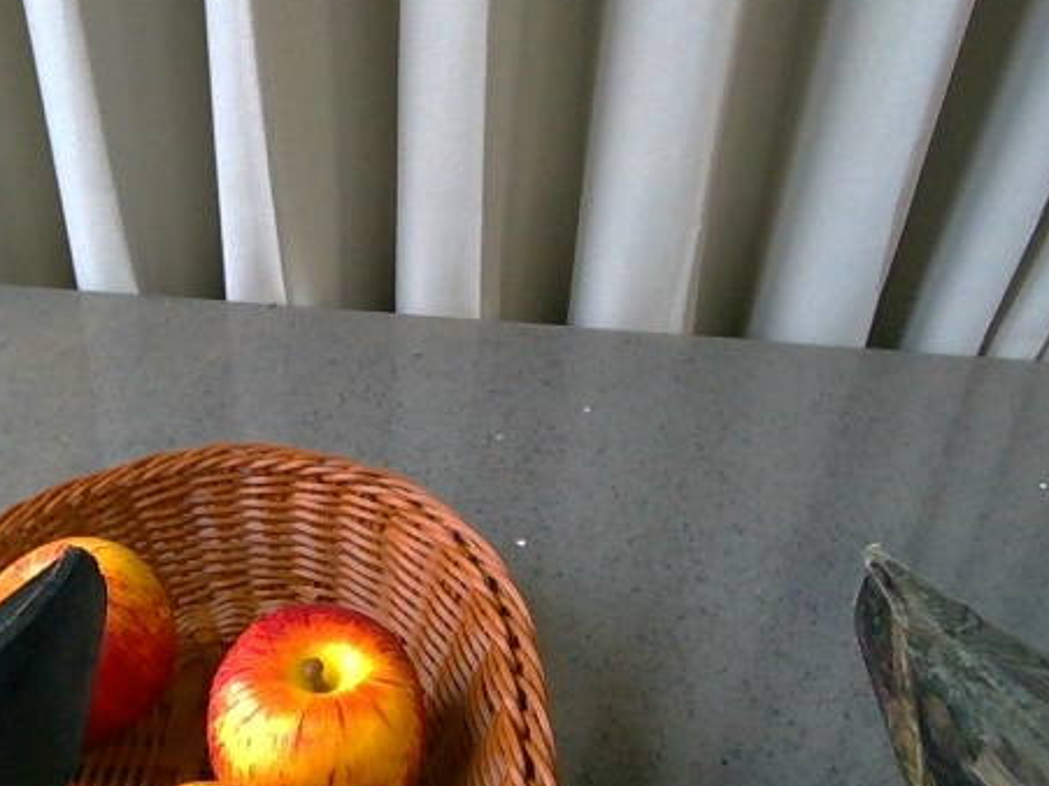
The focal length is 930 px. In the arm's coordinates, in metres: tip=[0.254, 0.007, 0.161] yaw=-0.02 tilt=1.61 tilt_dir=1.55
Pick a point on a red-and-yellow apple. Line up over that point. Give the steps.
Red-and-yellow apple: at (138, 647)
Spot straight below the gripper: below the picture
Error right in the picture ≈ -0.089 m
Error up in the picture ≈ 0.162 m
Picture right, in the arm's axes = (cos(yaw), sin(yaw)) = (cos(-0.02), sin(-0.02)) = (1.000, -0.020)
Picture up, in the arm's axes = (-sin(yaw), cos(yaw)) = (0.020, 1.000)
Move = error right × picture right + error up × picture up = -0.089 × (1.000, -0.020) + 0.162 × (0.020, 1.000) = (-0.086, 0.164) m
Goal = tip + move = (0.254, 0.007) + (-0.086, 0.164) = (0.168, 0.171) m
Distance to move = √((-0.086)² + 0.164²) = 0.185 m
Lined up to begin with (within 0.02 m)? 0.185 ≥ 0.02, so no
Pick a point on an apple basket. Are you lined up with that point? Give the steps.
Apple basket: at (245, 531)
Spot straight below the gripper: below the picture
Error right in the picture ≈ -0.065 m
Error up in the picture ≈ 0.259 m
Picture right, in the arm's axes = (cos(yaw), sin(yaw)) = (cos(-0.02), sin(-0.02)) = (1.000, -0.020)
Picture up, in the arm's axes = (-sin(yaw), cos(yaw)) = (0.020, 1.000)
Move = error right × picture right + error up × picture up = -0.065 × (1.000, -0.020) + 0.259 × (0.020, 1.000) = (-0.060, 0.260) m
Goal = tip + move = (0.254, 0.007) + (-0.060, 0.260) = (0.194, 0.267) m
Distance to move = √((-0.060)² + 0.260²) = 0.267 m
Lined up (within 0.02 m)? 0.267 ≥ 0.02, so no
